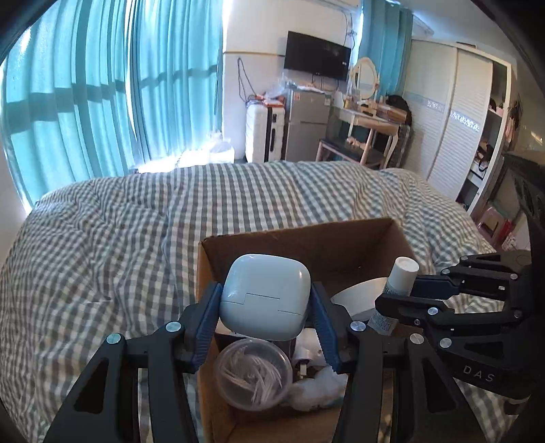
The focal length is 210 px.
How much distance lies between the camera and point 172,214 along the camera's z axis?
1.122 ft

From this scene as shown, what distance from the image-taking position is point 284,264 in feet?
0.369

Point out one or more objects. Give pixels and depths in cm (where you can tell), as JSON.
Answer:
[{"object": "checked duvet", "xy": [112, 245], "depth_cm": 28.7}, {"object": "crumpled white tissue", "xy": [318, 387], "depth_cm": 15.7}, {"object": "clear lidded tub", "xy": [253, 375]}]

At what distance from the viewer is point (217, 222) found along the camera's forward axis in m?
0.345

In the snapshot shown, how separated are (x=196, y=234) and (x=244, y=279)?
233mm

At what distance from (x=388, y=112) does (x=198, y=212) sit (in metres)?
2.325

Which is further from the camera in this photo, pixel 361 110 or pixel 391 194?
pixel 361 110

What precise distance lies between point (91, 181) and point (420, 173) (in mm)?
2964

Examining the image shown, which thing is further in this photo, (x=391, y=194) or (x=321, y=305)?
(x=391, y=194)

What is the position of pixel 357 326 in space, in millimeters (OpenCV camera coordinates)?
(39, 39, 76)

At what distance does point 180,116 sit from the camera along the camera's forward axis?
1743 millimetres

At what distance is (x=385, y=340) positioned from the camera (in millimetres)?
69

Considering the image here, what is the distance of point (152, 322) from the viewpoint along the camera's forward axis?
208 mm

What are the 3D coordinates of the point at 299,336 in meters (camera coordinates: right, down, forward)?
(0.036, 0.105, 0.193)

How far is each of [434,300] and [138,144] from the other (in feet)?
7.599

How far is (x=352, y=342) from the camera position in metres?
0.071

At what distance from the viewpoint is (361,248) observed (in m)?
0.245

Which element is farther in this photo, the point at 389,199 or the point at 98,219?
the point at 389,199
